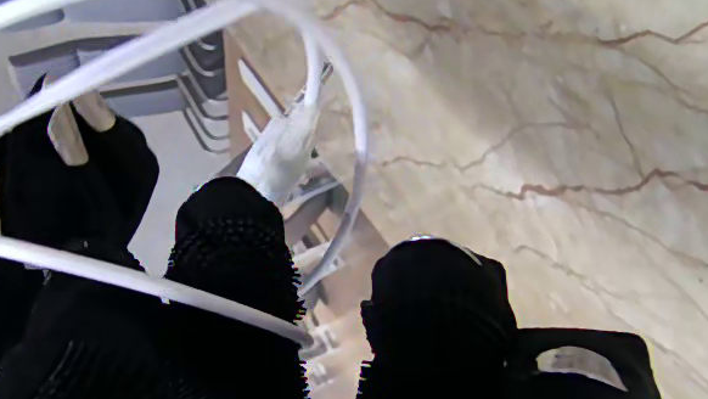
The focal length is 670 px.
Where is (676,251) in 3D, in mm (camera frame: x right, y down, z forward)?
(114, 19, 258)

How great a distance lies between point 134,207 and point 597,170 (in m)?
0.196

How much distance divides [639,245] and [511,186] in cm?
8.1

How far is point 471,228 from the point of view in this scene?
0.417 meters

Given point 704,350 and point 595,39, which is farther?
point 704,350

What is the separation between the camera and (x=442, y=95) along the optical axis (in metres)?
0.372

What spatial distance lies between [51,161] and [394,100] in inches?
12.64

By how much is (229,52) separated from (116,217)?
2.439ft

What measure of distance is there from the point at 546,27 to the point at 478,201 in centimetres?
13.6

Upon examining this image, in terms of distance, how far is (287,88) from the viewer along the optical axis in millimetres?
688

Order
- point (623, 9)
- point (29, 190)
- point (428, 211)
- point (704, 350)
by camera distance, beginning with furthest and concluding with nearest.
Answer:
point (428, 211) > point (704, 350) > point (623, 9) > point (29, 190)

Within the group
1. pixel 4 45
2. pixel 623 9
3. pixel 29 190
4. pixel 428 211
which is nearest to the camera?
pixel 29 190

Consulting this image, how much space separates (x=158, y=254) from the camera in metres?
0.641

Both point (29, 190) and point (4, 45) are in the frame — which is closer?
point (29, 190)

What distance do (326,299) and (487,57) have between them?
33.1 centimetres

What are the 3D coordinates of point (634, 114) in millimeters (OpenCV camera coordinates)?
(95, -28, 248)

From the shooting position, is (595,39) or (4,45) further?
(4,45)

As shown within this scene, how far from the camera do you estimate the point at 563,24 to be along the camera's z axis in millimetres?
260

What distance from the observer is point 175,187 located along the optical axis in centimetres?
71.1

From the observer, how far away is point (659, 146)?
243 mm

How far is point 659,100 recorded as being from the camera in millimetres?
233

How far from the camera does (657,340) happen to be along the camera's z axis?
0.292 meters

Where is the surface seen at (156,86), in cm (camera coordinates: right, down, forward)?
(-25.2, -14.2, 82.8)
